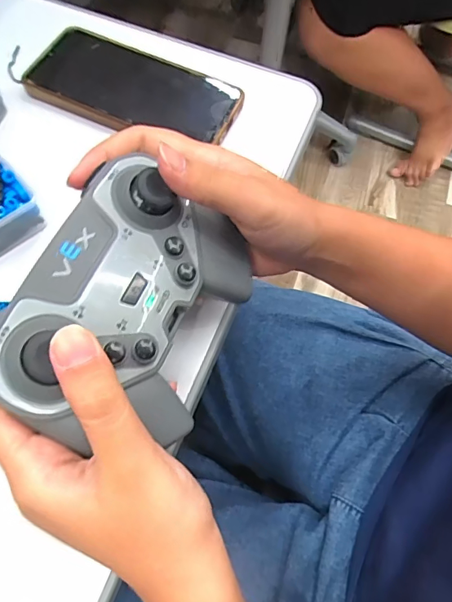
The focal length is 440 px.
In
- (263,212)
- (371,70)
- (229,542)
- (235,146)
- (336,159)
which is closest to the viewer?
(263,212)

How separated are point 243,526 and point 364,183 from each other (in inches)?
38.53

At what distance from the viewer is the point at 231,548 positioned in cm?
37.1

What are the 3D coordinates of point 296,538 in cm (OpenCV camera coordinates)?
(5.7, 19.4, 35.8)

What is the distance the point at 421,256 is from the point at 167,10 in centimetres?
122.0

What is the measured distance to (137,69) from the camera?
13.68 inches

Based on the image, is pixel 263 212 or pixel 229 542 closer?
pixel 263 212

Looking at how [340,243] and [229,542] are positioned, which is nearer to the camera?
[340,243]

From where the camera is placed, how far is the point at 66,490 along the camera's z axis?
0.170 meters

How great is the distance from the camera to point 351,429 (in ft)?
1.330

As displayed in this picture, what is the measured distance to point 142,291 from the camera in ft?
0.679

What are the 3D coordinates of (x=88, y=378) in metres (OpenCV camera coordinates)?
(-0.048, 0.027, 0.154)

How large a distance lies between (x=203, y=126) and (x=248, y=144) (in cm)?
12.0

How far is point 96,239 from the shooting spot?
0.203 meters

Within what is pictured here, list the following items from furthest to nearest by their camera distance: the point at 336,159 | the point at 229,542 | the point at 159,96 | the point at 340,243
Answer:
the point at 336,159, the point at 229,542, the point at 159,96, the point at 340,243

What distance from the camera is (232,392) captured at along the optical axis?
0.475 metres

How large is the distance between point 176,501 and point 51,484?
0.161ft

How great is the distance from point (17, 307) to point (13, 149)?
9.13 inches

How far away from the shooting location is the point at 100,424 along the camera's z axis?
15.5 cm

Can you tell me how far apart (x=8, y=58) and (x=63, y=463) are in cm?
33.1

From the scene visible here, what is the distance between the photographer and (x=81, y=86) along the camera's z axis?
1.085 ft

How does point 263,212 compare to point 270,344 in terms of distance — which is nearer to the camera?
point 263,212

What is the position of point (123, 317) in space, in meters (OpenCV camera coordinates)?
(-0.047, 0.008, 0.200)
